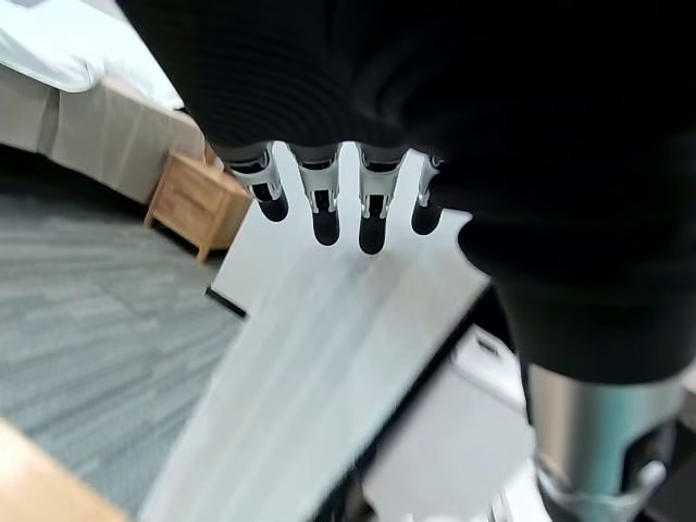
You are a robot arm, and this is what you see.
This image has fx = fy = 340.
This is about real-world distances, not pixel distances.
Query: Kindly provide the distance between pixel (x=563, y=481) and pixel (x=257, y=100). Round it. Spell it out.
Result: thirteen centimetres
Query: Kindly provide the distance between pixel (x=340, y=383) and pixel (x=310, y=337). Round it. Spell it out.
Result: four centimetres
Query: Kindly provide the distance between pixel (x=301, y=488) and pixel (x=398, y=81). Round it. Spell it out.
Result: twenty-six centimetres
Query: which is nearer, pixel (x=563, y=481) or pixel (x=301, y=488)
Result: pixel (x=563, y=481)
Query: What's the camera depth reading for pixel (x=310, y=337)? Round it. Spell it out.
Result: twenty-four centimetres
Query: What's the camera depth reading for pixel (x=340, y=383)? Round it. Spell it out.
Result: twenty-two centimetres
